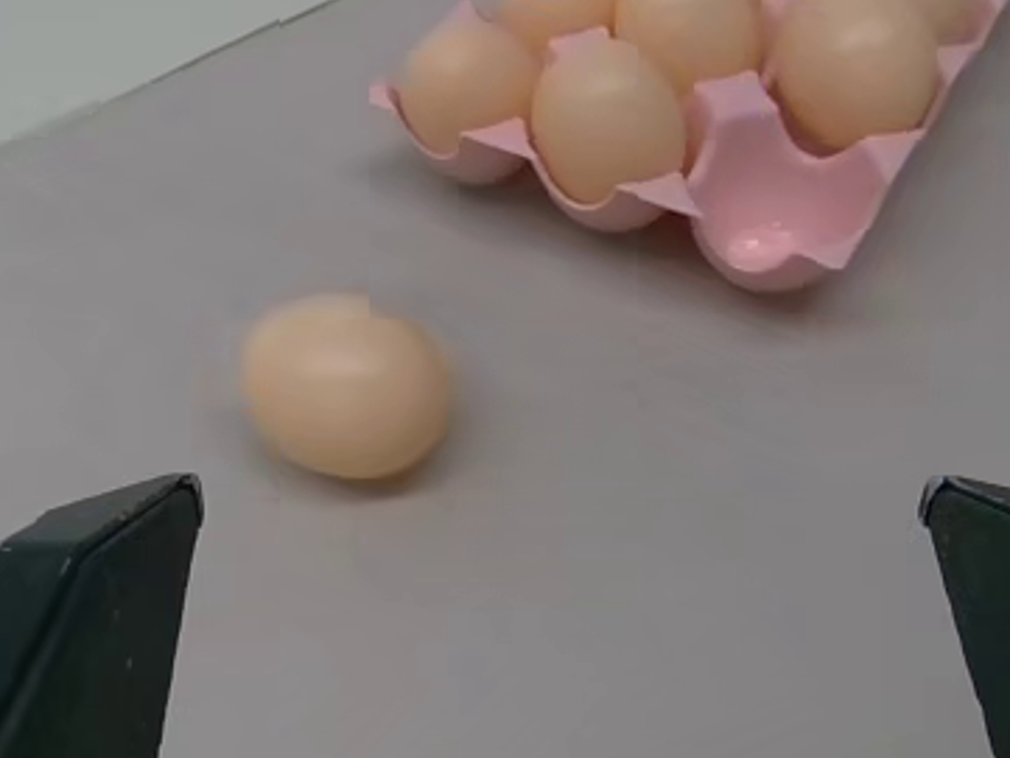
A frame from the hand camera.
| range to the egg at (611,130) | 27 cm |
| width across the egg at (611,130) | 4 cm |
